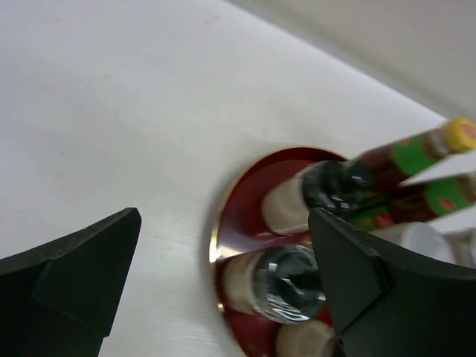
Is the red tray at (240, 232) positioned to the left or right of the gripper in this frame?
right
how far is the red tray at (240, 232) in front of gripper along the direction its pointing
9.4 centimeters
